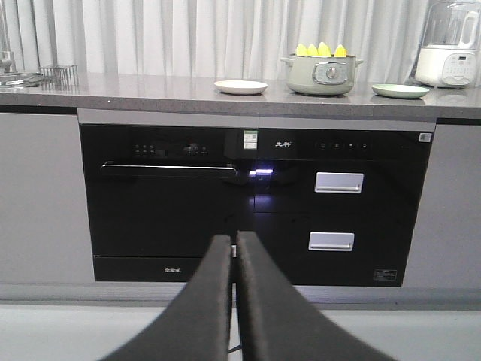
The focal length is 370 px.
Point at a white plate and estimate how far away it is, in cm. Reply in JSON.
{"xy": [233, 86], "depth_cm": 127.7}
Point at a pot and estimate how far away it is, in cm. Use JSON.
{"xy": [318, 75], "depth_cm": 126.0}
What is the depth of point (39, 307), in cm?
142.6
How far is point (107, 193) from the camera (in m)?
1.289
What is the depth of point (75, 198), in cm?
129.5
